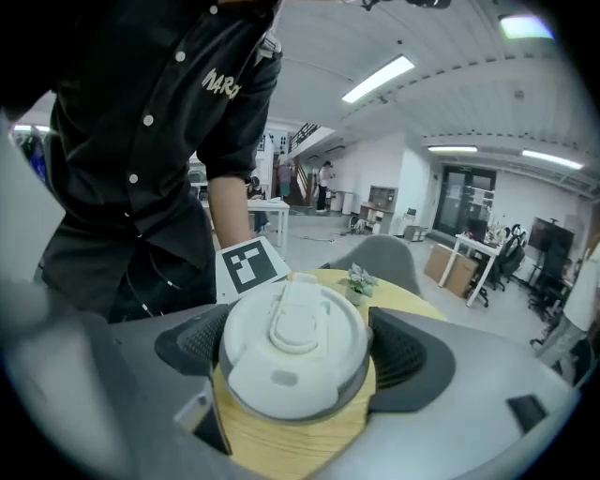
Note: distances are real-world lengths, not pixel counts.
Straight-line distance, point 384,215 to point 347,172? 2.48m
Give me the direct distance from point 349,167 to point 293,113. 2.80m
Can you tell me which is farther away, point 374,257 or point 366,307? point 374,257
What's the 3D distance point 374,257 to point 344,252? 1.86m
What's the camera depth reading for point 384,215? 3.19m
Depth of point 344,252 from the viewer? 2.53m
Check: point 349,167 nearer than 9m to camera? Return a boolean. true
